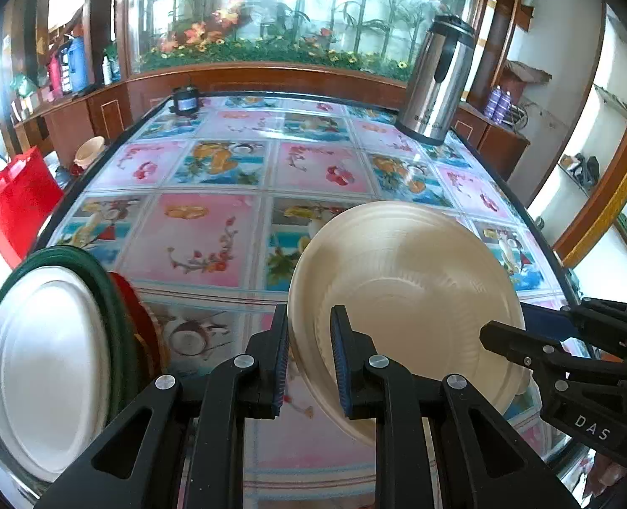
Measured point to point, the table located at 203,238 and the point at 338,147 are 0.28 m apart.
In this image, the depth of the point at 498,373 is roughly 0.11 m.
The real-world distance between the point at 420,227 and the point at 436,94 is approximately 0.45 m.
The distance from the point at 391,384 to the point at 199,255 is 0.22 m.
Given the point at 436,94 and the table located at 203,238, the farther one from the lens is the point at 436,94.
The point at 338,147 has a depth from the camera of 0.41 m.
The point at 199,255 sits 0.23 m from the camera.
